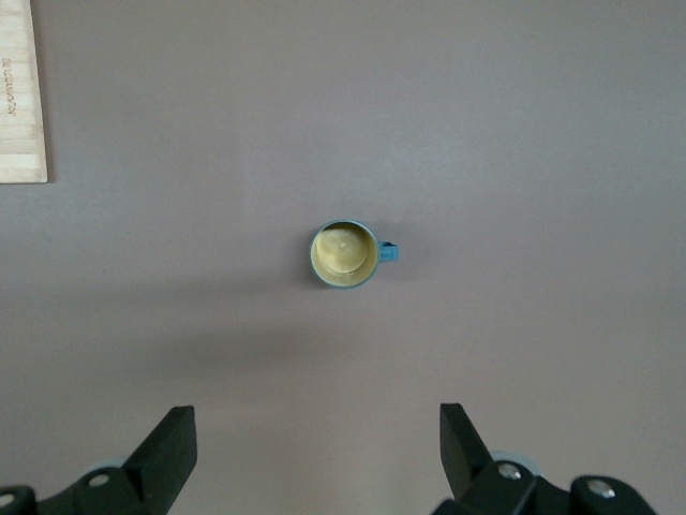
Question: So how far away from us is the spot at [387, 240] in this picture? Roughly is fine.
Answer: 58 centimeters.

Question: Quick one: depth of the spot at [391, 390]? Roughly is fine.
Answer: 61 centimeters.

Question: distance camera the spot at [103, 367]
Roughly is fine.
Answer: 59 centimeters.

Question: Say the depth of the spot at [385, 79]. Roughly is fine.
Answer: 56 centimeters.

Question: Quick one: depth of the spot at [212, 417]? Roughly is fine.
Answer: 60 centimeters.

